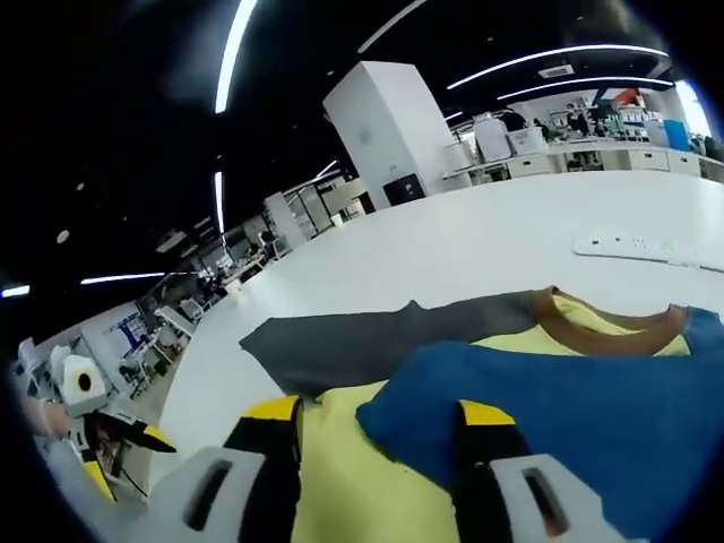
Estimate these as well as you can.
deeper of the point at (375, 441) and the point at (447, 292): point at (447, 292)
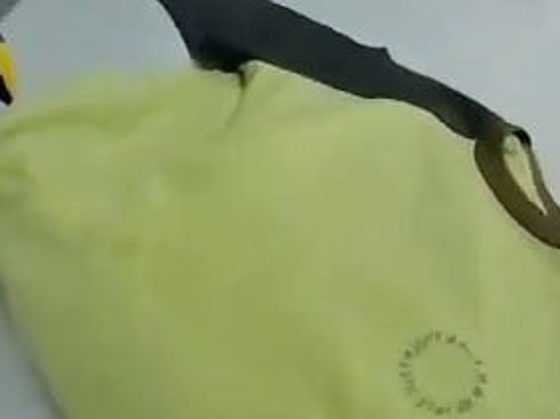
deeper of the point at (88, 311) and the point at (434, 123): point at (434, 123)
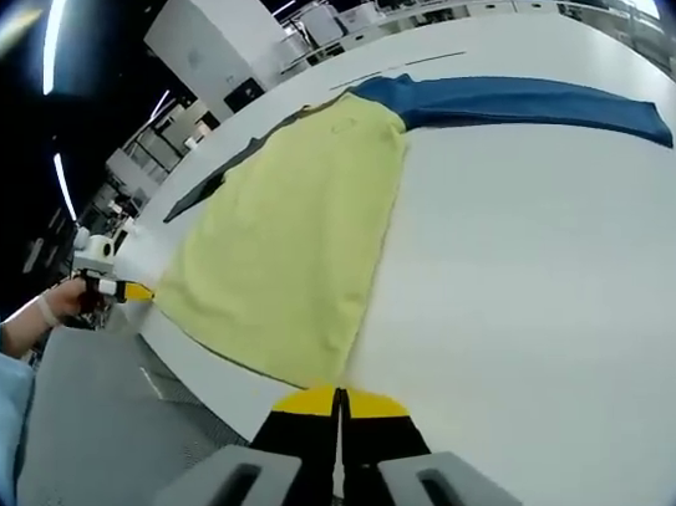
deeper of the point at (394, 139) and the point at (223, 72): point at (223, 72)
